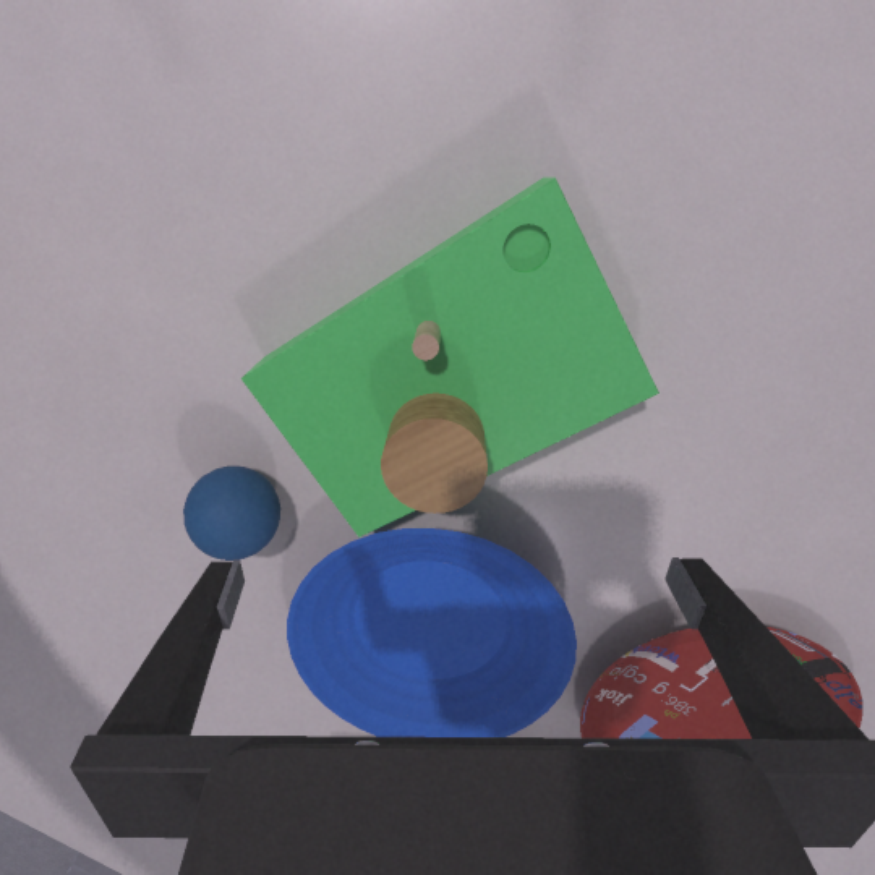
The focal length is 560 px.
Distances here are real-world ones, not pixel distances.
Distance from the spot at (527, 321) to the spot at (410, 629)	7 in
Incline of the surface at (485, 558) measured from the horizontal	34°
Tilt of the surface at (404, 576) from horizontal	0°
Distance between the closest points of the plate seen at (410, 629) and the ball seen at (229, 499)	1 in
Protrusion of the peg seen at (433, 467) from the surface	1 in
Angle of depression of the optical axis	65°
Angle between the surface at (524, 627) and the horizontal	31°
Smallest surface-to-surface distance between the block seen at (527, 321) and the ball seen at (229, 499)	1 in
